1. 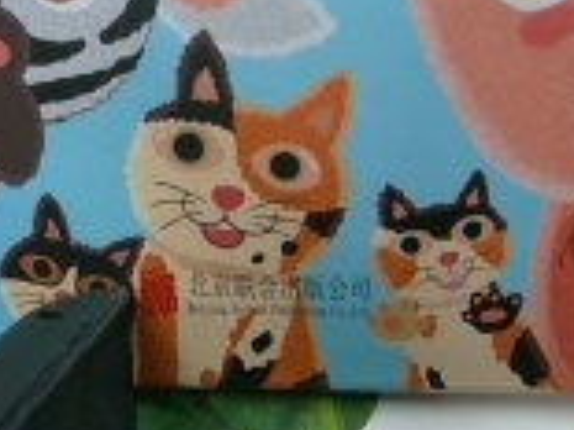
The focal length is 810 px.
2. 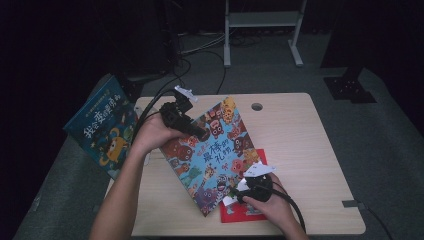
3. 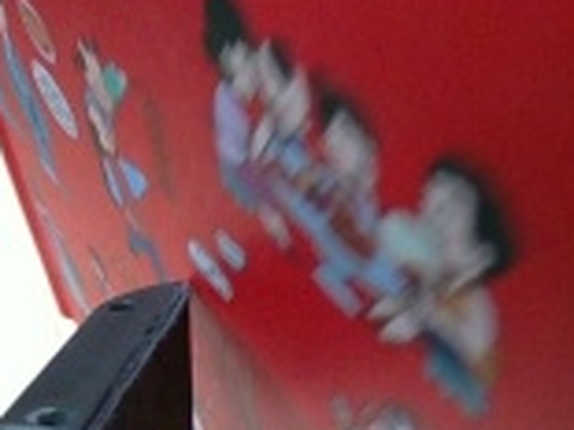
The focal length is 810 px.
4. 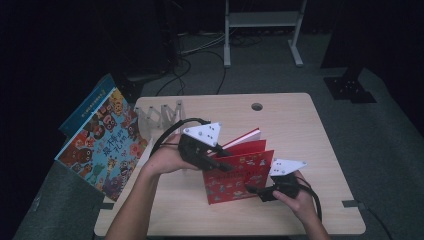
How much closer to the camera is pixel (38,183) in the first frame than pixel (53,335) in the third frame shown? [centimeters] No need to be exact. 13 centimeters
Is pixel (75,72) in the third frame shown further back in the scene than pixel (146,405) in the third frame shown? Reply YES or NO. YES
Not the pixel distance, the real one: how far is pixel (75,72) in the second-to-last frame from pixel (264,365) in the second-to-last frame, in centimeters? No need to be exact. 5 centimeters
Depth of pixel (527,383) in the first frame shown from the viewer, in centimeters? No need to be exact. 9 centimeters
